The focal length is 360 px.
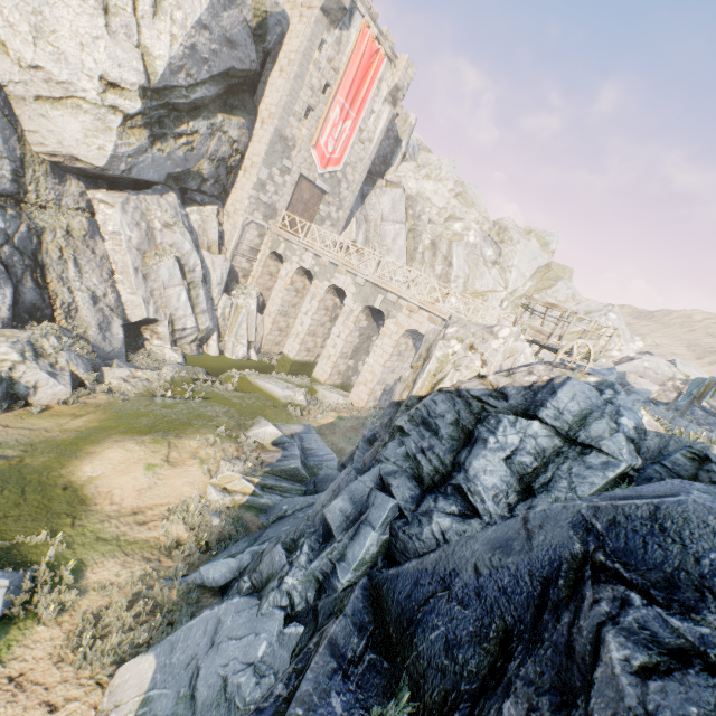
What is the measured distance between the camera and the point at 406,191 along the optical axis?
35.2 m

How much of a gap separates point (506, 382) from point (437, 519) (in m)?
2.94

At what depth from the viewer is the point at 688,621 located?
88.7 inches

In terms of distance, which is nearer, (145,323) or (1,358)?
(1,358)

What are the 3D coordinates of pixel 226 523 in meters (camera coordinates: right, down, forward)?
(-3.53, 4.43, 9.61)

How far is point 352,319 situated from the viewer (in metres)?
20.6

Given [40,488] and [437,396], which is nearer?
[437,396]

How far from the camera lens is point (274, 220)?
24656 mm

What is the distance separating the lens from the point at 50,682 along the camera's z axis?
223 inches

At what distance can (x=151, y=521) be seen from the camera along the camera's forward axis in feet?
29.8

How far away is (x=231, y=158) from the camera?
21906 mm

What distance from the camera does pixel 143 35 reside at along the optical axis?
49.7 ft

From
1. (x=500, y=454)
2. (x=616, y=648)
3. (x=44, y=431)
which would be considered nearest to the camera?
(x=616, y=648)

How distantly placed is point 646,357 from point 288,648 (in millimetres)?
37249

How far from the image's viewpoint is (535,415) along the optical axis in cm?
555

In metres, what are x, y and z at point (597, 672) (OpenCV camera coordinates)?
(1.44, 1.89, 2.15)

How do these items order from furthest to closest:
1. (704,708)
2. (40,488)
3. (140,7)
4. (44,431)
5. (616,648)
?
(140,7) → (44,431) → (40,488) → (616,648) → (704,708)

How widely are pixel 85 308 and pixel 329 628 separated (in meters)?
17.3

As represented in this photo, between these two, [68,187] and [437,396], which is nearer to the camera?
[437,396]

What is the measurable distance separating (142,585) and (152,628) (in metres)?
1.22

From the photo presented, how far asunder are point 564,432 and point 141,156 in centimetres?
2051

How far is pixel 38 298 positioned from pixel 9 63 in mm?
9046

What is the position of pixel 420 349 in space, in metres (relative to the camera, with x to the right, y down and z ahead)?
(1.65, -0.22, 9.52)
